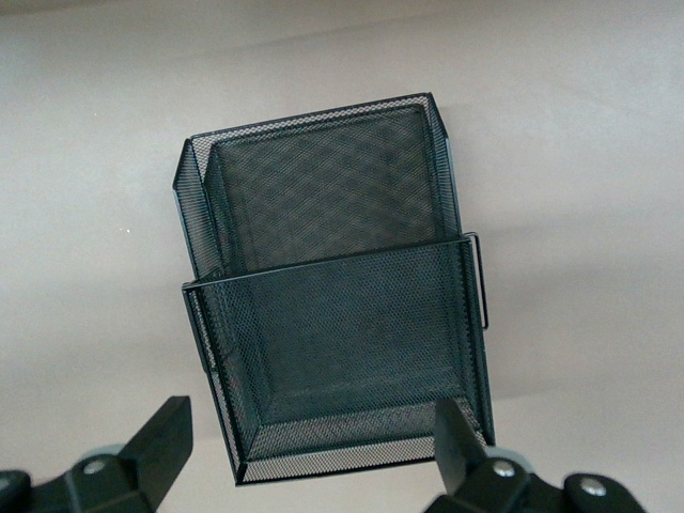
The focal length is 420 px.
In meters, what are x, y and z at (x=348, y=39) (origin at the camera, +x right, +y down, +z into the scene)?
(0.005, -0.242, 0.454)

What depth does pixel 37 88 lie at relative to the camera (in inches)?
18.72

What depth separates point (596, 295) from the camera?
49.7cm

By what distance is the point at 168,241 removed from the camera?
503 mm

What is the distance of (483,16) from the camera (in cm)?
44.4

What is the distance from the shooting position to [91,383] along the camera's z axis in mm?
542

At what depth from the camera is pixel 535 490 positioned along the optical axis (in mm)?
102

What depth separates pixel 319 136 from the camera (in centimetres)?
47.2

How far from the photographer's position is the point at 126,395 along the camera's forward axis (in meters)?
0.543

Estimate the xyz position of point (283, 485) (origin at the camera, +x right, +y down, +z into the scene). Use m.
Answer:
(-0.083, 0.310, 0.560)

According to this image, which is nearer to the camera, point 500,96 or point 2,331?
point 500,96

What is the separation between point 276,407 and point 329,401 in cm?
6.6

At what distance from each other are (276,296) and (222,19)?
1.048 ft

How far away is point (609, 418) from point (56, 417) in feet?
2.397

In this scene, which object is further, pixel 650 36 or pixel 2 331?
pixel 2 331

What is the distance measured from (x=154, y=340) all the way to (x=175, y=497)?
0.232 metres

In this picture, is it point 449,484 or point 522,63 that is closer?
point 449,484
